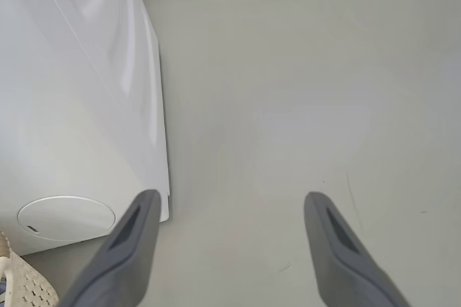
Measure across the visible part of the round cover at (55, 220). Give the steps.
Real size ~ 10.5 cm
Endpoints: (22, 228), (110, 209)
Size in the image = sqrt((110 - 22)**2 + (228 - 209)**2) = 90 px
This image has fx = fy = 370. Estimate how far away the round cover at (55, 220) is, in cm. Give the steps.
Depth = focal length * real size / size in the image = 370 * 10.5 / 90 = 43.2 cm
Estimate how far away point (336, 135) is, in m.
0.507
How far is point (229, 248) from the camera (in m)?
0.439
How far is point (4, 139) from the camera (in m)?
0.308
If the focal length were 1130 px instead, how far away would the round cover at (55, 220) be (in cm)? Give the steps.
Depth = focal length * real size / size in the image = 1130 * 10.5 / 90 = 131.8 cm
